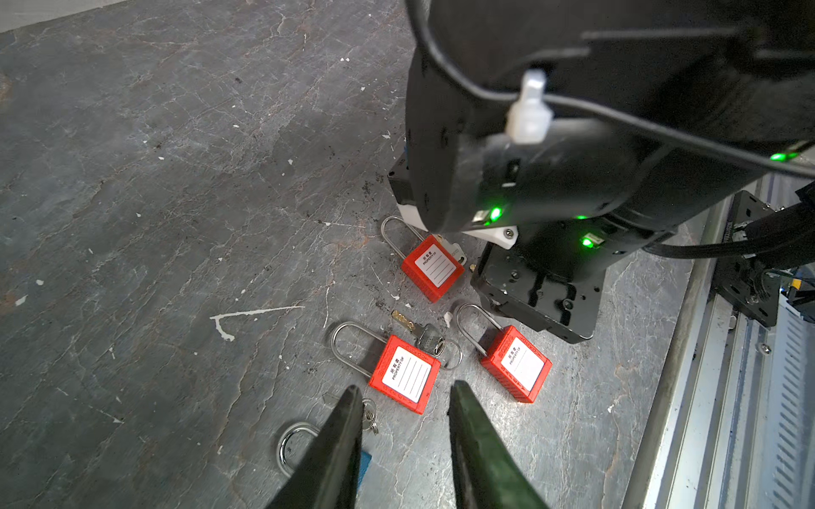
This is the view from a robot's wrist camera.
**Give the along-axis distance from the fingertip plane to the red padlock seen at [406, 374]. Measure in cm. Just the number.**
9.1

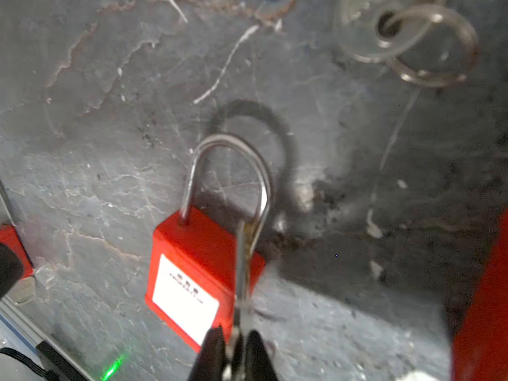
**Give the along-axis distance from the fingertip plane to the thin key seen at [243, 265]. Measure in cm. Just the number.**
1.1

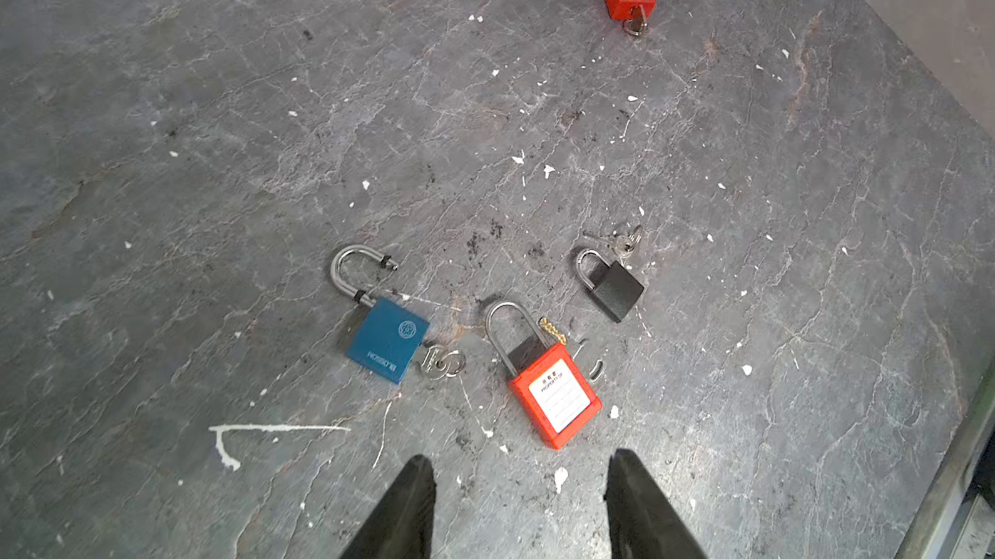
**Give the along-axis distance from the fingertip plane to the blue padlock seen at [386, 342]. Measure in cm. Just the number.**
13.3

